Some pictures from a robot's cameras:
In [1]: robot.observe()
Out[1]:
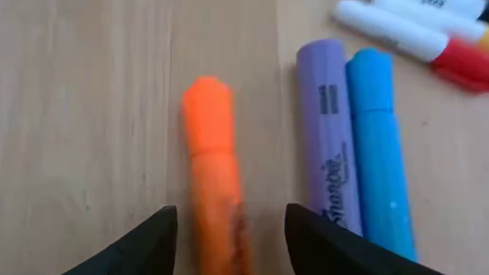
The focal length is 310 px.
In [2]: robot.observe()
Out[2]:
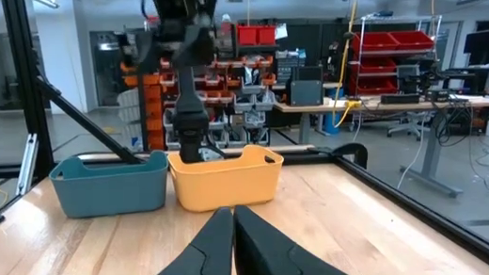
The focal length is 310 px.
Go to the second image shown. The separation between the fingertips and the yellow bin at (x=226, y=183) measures 17.1 in.
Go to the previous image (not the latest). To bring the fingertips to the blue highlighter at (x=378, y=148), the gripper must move 2.1 in to the right, 0.9 in up and 0.3 in forward.
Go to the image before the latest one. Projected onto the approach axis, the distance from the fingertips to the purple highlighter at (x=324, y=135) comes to 0.3 in.
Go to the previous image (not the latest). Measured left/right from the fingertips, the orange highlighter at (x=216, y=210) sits 0.2 in to the left.
